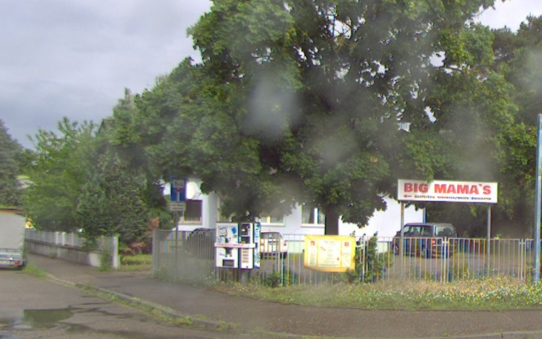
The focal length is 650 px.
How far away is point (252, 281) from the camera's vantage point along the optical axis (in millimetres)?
15304

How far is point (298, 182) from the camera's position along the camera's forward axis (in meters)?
16.6

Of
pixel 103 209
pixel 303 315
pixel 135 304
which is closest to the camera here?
pixel 303 315

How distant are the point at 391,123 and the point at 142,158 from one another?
6.30 meters

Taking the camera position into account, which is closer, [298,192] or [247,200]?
[298,192]

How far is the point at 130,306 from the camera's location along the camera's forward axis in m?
13.4

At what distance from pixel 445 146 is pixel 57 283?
1126 centimetres

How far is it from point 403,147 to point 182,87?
537cm

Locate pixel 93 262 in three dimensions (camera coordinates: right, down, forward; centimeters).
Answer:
(-651, 341, 2636)

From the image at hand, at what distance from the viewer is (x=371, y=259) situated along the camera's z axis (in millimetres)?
15457

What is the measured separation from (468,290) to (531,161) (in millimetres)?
3980

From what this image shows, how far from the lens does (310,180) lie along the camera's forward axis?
603 inches

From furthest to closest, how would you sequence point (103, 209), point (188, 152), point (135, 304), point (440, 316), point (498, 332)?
point (103, 209)
point (188, 152)
point (135, 304)
point (440, 316)
point (498, 332)

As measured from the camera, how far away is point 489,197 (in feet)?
50.0

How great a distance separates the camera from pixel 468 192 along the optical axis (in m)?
15.2

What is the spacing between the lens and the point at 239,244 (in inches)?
606

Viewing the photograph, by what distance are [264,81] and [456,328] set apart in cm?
649

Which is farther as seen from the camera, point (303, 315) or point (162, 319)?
point (162, 319)

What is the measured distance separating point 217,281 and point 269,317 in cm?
508

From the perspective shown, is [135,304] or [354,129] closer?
[135,304]

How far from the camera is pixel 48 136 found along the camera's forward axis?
3485 centimetres

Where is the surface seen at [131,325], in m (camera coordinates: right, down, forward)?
(-2.18, 2.40, 10.94)

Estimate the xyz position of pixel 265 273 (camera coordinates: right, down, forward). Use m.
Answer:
(-0.11, 2.32, 15.47)
